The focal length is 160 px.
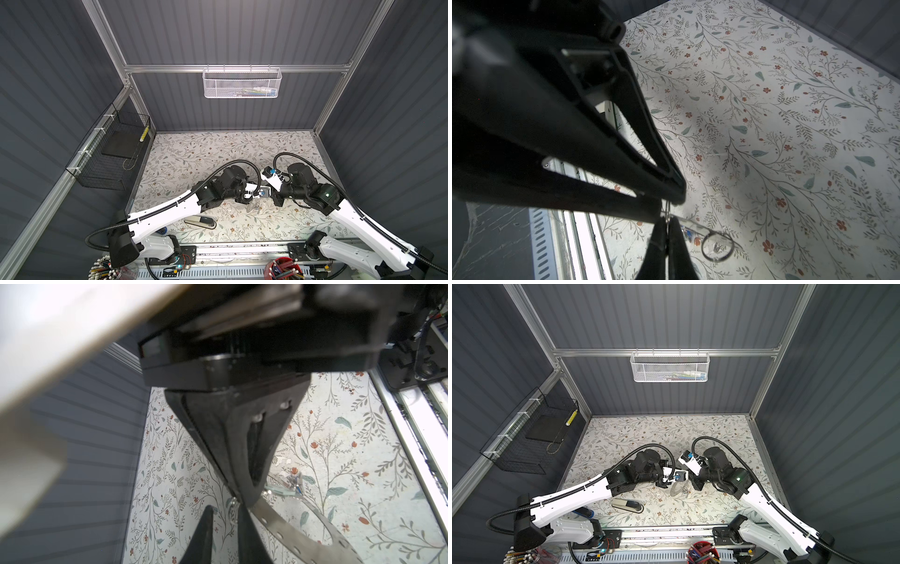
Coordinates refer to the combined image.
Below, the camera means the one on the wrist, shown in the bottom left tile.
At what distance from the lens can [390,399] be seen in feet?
0.81

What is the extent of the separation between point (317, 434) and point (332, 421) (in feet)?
0.11

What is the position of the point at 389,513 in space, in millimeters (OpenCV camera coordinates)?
(226, 114, 214)

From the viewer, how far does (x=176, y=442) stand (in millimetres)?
517

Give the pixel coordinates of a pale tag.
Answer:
[279, 490]

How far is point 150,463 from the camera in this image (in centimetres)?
56.1

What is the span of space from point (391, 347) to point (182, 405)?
36.5 cm

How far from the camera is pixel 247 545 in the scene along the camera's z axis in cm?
6.5

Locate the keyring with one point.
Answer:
(302, 531)

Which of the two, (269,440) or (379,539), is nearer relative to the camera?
(269,440)

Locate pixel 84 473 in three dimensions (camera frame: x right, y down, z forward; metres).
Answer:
(-0.444, 0.145, 0.497)

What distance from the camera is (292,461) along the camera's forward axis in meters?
0.30

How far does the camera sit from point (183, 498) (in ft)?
1.40

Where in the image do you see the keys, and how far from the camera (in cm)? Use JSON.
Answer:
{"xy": [294, 480], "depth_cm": 29.0}

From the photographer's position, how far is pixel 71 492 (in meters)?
0.46

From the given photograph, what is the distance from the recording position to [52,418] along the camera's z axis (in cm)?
46.3

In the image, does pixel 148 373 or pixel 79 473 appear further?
pixel 79 473

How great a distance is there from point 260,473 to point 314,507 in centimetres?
22.4

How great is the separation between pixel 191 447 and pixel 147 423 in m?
0.30

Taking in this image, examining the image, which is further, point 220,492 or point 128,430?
point 128,430
